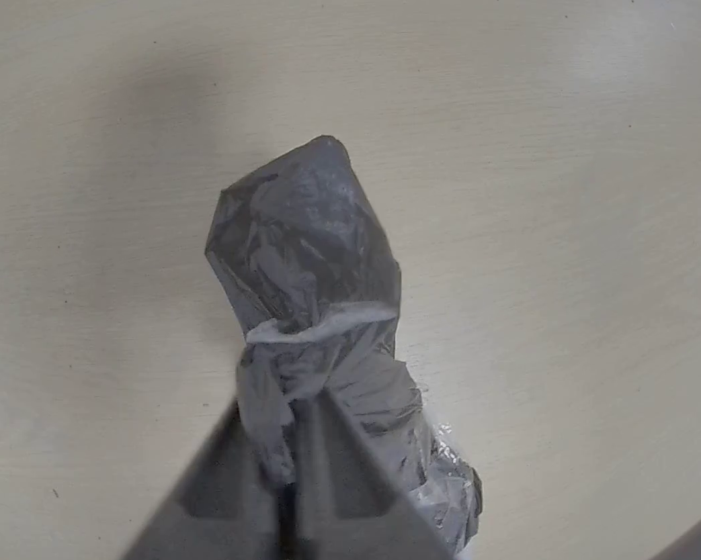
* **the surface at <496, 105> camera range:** 19.0 cm
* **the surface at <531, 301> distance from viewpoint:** 19.4 cm
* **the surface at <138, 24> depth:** 15.3 cm
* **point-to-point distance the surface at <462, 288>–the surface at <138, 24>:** 25.2 cm
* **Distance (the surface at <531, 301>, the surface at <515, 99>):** 12.0 cm
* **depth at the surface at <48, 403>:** 15.1 cm
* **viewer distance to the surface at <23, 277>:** 14.7 cm
